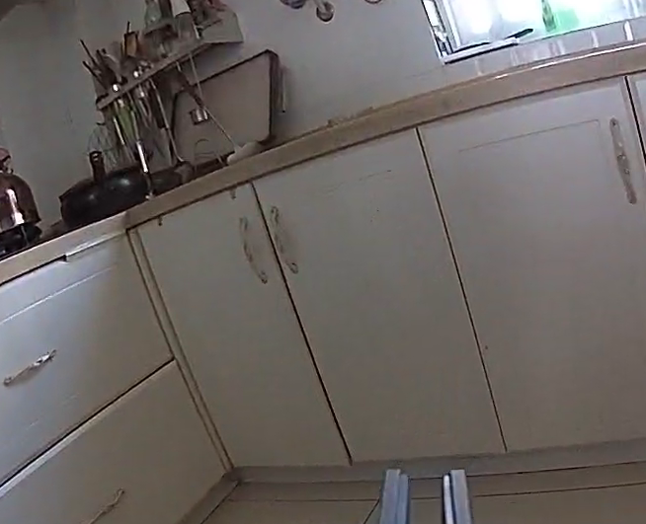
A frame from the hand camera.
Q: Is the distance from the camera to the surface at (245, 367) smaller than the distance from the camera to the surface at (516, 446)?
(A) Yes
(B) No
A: B
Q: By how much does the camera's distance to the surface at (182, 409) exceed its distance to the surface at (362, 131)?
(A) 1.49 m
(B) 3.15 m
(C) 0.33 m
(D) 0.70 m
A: C
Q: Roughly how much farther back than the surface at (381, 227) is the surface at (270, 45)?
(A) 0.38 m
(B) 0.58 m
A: B
